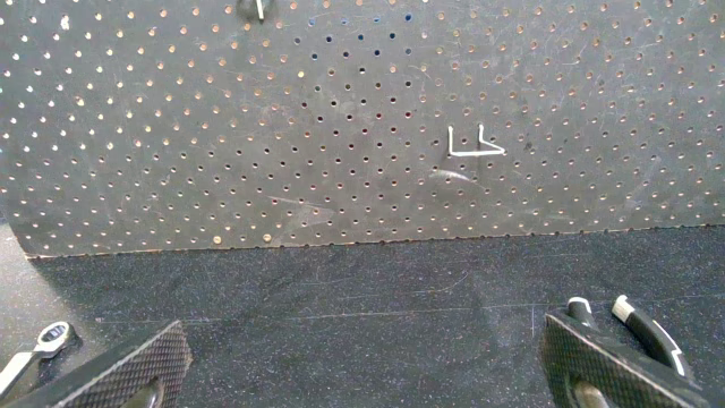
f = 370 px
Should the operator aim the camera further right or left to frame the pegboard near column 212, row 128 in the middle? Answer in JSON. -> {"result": "left"}
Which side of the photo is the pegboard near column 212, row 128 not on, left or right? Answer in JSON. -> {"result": "right"}
